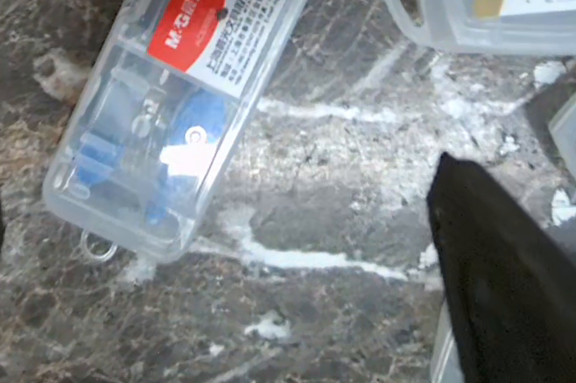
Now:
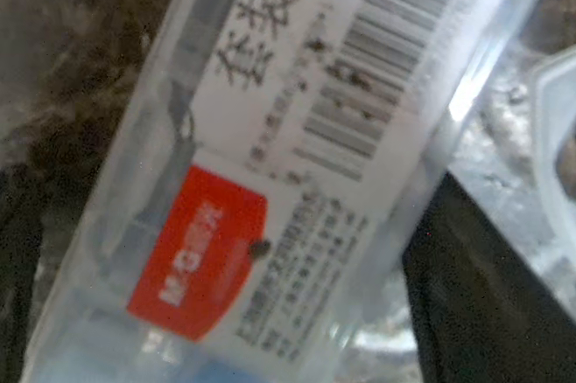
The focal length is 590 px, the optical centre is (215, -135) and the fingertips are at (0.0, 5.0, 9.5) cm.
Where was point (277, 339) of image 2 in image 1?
[229, 70]
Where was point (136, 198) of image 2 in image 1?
out of view
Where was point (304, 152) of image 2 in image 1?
out of view
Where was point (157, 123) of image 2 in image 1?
out of view
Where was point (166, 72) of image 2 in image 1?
out of view
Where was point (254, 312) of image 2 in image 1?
[217, 53]
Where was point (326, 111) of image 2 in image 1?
out of view
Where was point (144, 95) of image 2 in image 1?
out of view
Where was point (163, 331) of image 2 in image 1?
[166, 65]
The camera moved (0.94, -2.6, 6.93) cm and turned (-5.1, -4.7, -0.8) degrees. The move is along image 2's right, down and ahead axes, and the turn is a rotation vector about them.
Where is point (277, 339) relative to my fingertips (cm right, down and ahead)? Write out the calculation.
Same point in image 1: (229, 70)
Lens distortion: small
Without the rotation = (229, 70) rotated by (5.1, 4.7, 0.8) degrees = (274, 14)
Parallax in y = 14 − 339 = -325 px
Pixels from centre = 14 − (-135) = 149 px
Depth = (focal length × move down − pixels from centre × move ahead) / parallax = (590 × (-2.6) − 149 × 6.93) / (-325) = (-1534 − 1032.57) / (-325) = -2566.57 / (-325) = 7.9 cm
Right of the camera ≈ 0.8 cm
Down from the camera ≈ 6.0 cm
From the fingertips = (right, down, depth) − fingertips = (0.8, 6.0, 7.9) − (0.0, 5.0, 9.5) = (0.8, 1.0, -1.6) cm
If I closed now, would that point be between the fingertips? yes
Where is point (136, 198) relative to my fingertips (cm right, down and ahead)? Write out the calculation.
Same point in image 1: out of view, so can't triangulate
Depth by eye ≈ 7.8 cm
Right of the camera ≈ -1.1 cm
Down from the camera ≈ 4.2 cm
From the fingertips = (right, down, depth) − fingertips = (-1.1, 4.2, 7.8) − (0.0, 5.0, 9.5) = (-1.1, -0.8, -1.7) cm
If I closed now, would that point be between the fingertips? maybe
